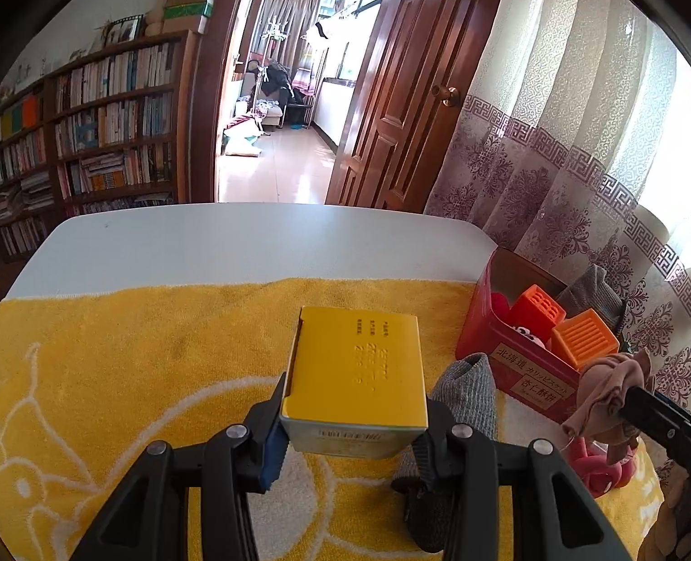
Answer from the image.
proximity winner the yellow towel at (x=118, y=358) vs the yellow box at (x=356, y=372) = the yellow box
true distance point (x=248, y=349) to the yellow box at (x=356, y=372) = 135 millimeters
depth to point (x=310, y=106) = 3812 millimeters
camera range to the grey sock at (x=462, y=395) = 138 millimeters
viewer distance to the white table at (x=236, y=242) = 300 millimeters
viewer distance to the open doorway at (x=277, y=123) = 3561 millimeters
